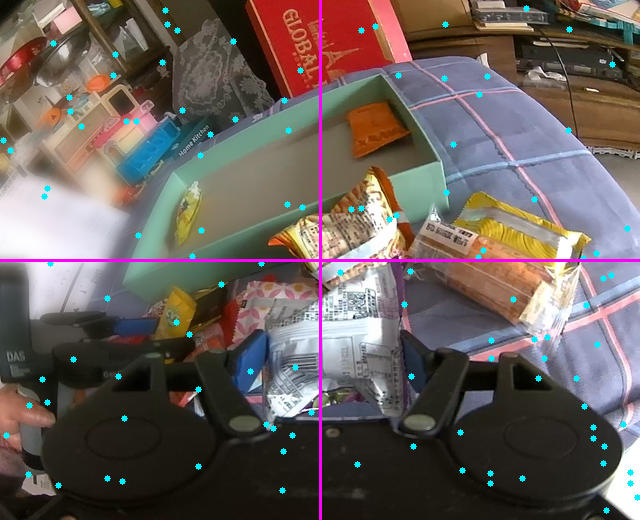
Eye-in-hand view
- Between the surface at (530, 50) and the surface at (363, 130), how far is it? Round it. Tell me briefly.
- 73cm or so.
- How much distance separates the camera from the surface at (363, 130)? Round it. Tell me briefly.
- Approximately 34cm.
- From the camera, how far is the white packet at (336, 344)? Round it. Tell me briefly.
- 13cm.
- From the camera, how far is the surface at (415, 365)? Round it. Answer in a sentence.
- The surface at (415, 365) sits about 10cm away.
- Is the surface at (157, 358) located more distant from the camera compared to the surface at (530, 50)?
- No
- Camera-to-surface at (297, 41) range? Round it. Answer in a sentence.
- It's about 57cm away.
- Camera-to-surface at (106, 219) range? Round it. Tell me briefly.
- Roughly 64cm.
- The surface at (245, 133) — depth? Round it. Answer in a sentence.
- I'd estimate 41cm.
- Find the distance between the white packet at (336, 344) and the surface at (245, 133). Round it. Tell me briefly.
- roughly 39cm
